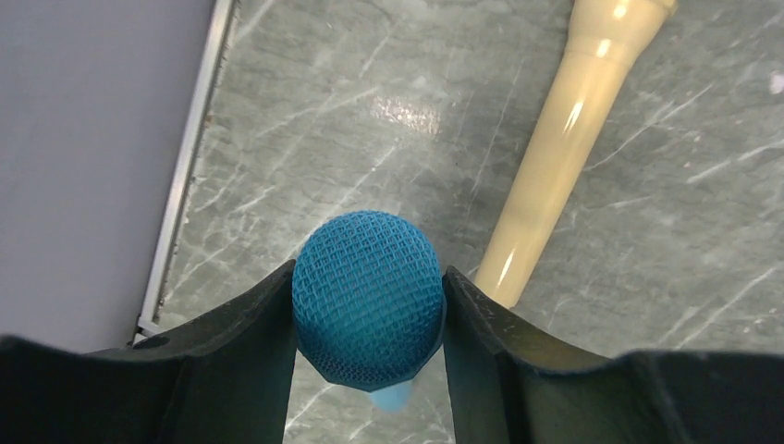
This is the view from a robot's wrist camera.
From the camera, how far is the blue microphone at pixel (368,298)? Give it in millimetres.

119 mm.

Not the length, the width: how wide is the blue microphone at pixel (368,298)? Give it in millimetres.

53 mm.

